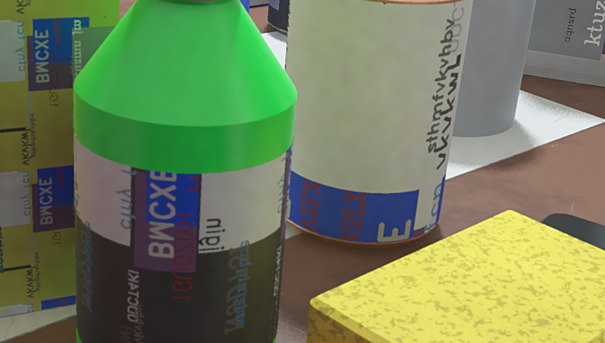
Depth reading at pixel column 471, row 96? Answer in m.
I'd estimate 0.52 m.
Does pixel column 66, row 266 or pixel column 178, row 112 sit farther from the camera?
I think pixel column 66, row 266.
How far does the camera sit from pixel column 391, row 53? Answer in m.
Maybe 0.37 m.
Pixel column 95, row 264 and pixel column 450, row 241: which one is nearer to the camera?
Pixel column 95, row 264 is nearer.
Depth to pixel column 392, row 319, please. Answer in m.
Approximately 0.28 m.
